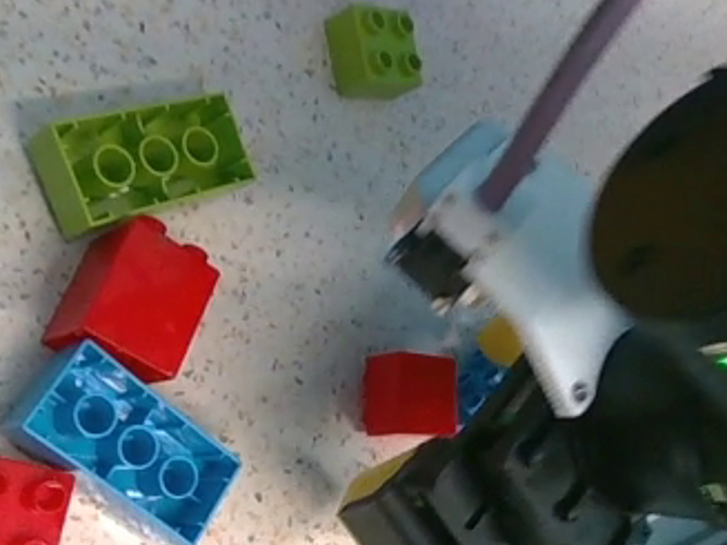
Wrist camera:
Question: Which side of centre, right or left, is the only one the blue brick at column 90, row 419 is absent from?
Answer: right

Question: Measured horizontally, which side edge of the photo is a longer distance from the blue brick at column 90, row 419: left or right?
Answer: right

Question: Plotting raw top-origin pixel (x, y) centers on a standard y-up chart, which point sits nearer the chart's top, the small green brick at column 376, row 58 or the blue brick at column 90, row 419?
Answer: the blue brick

